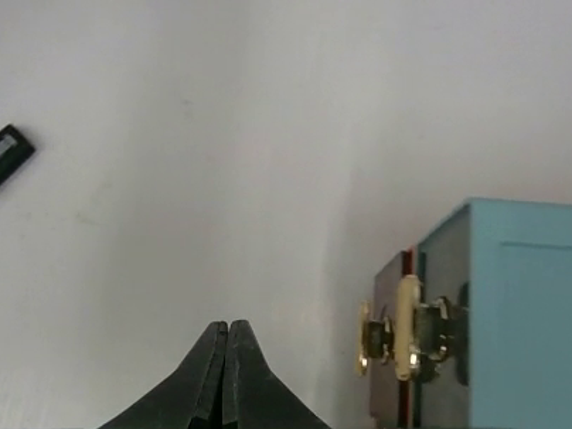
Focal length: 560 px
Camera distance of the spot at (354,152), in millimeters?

around 348 millimeters

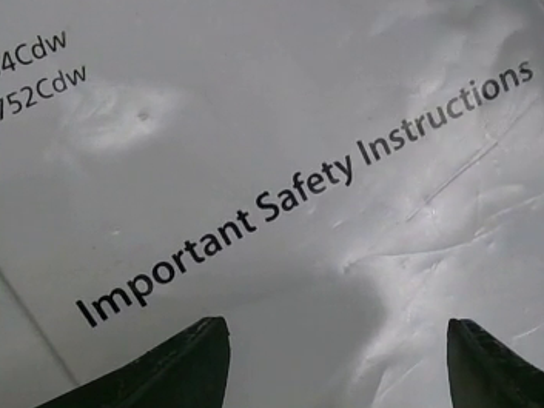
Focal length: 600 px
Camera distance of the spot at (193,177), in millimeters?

around 159 millimeters

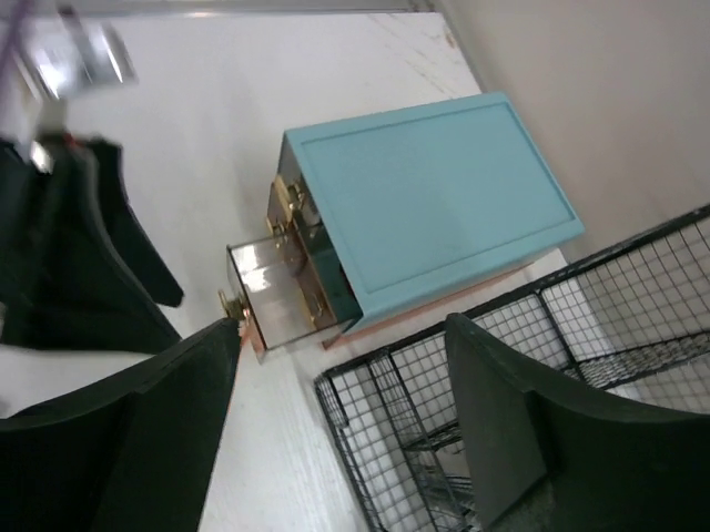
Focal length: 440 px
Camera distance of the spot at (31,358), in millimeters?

around 371 millimeters

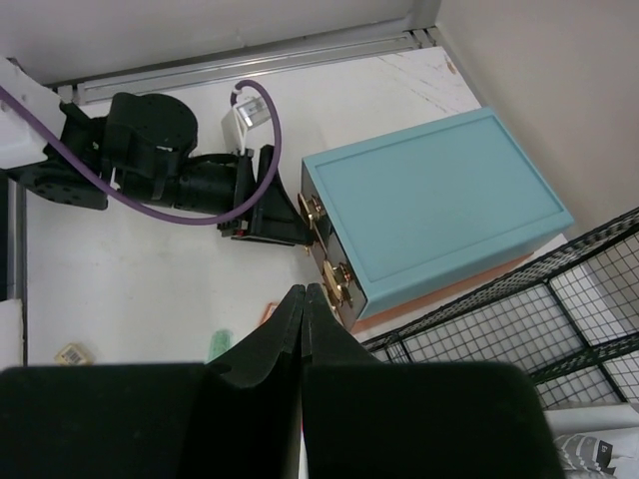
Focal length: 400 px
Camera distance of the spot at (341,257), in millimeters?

around 373 millimeters

